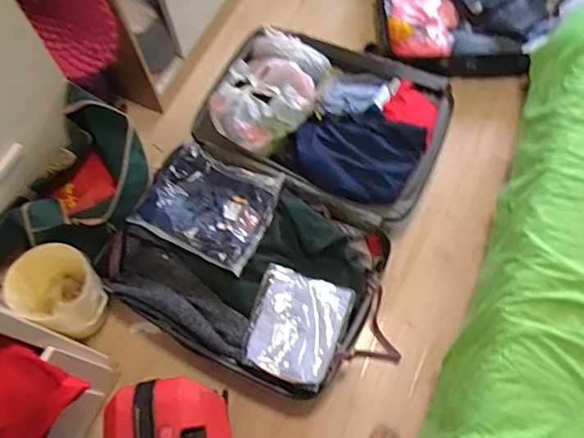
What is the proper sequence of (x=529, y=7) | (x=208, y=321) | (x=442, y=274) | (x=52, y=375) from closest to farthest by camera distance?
(x=52, y=375)
(x=208, y=321)
(x=442, y=274)
(x=529, y=7)

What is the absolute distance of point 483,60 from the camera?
1819 millimetres

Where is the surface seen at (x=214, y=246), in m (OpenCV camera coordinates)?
(-0.227, 0.081, 1.479)

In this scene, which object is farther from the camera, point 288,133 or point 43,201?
point 288,133

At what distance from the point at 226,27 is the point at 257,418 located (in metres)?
1.418

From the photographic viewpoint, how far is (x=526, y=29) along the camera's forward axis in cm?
182.1

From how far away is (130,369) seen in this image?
1.549 meters

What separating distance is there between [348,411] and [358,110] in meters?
0.938

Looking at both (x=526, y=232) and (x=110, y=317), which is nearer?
(x=526, y=232)

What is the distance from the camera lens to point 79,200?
157.0cm

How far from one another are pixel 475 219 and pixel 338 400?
0.742 m

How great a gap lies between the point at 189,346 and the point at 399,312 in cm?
64.5

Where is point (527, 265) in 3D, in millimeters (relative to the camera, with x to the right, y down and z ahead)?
(548, 108, 1172)

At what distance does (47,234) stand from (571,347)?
1.367m

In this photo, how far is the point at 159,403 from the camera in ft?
3.284

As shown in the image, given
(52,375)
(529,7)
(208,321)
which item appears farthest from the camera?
(529,7)

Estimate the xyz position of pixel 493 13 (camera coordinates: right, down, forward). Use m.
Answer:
(0.744, -0.759, 1.862)

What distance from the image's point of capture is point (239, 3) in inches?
77.93

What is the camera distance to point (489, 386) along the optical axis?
1.059 m

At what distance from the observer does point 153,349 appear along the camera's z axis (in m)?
1.556

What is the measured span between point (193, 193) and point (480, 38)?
3.786 ft

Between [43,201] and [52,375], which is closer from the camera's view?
[52,375]

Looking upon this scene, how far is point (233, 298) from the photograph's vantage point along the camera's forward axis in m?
1.461
